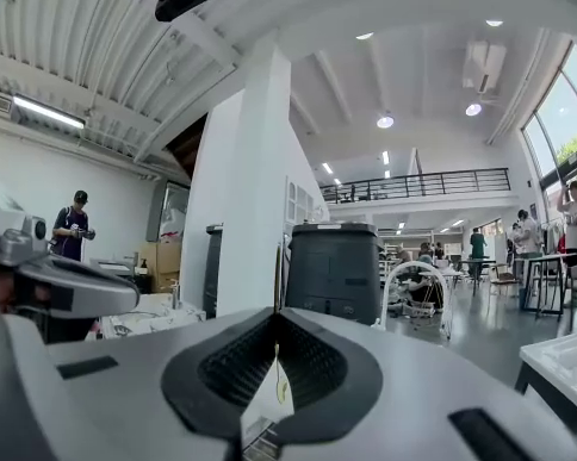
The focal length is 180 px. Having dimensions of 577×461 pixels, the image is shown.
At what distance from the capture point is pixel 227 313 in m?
0.770

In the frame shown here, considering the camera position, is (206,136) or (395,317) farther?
(395,317)

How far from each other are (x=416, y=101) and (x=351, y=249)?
5971mm

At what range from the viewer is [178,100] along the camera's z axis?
5.591ft

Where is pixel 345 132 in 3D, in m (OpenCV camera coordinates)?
(2.036, -3.450, 5.742)

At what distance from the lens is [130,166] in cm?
273.4

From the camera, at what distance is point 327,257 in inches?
40.03

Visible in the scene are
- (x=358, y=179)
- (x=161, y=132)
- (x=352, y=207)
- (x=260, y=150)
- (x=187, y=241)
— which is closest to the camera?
(x=260, y=150)

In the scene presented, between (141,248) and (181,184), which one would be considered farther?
(181,184)

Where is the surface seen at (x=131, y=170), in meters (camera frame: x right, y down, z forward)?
(-3.251, -1.219, 2.866)

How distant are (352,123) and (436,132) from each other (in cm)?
288.7

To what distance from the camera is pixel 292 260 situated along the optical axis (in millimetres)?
1104

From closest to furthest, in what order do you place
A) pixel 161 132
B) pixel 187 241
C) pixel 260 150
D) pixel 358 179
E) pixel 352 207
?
pixel 260 150
pixel 187 241
pixel 161 132
pixel 352 207
pixel 358 179

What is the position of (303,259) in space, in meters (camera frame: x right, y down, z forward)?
(0.090, 0.173, 1.074)

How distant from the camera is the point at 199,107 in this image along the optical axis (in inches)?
65.30

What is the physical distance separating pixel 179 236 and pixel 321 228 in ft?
5.801

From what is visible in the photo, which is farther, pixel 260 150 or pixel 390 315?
pixel 390 315

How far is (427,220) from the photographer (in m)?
5.181

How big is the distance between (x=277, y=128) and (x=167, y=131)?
7.027 feet

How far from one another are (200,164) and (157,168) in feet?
7.413

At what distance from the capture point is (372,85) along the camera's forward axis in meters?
3.871

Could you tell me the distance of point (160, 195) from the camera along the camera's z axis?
211.7 centimetres

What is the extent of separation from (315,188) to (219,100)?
2.499 meters
